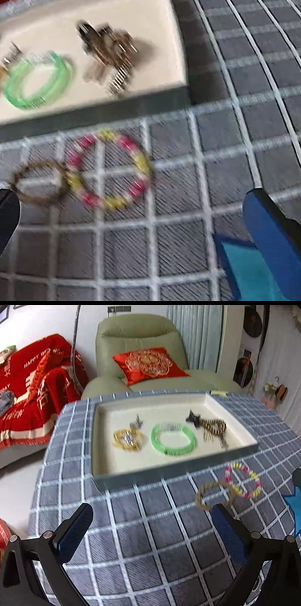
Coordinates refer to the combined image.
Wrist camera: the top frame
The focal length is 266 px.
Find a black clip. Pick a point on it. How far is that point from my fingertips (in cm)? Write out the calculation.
Where the fingertips would meet: at (132, 189), depth: about 12.9 cm
Black clip: at (109, 48), depth: about 26.6 cm
Ahead = object depth - fingertip depth = 26.6 - 12.9 = 13.7 cm
Right of the fingertips: about -2.2 cm
Down from the fingertips: about -10.6 cm
Distance = sqrt(ahead^2 + right^2 + down^2) = sqrt(13.7^2 + (-2.2)^2 + (-10.6)^2) = 17.5 cm
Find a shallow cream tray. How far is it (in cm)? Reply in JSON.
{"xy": [68, 123], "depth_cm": 22.9}
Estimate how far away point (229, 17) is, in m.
0.272
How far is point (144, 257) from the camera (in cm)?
16.4
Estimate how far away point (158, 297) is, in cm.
14.5
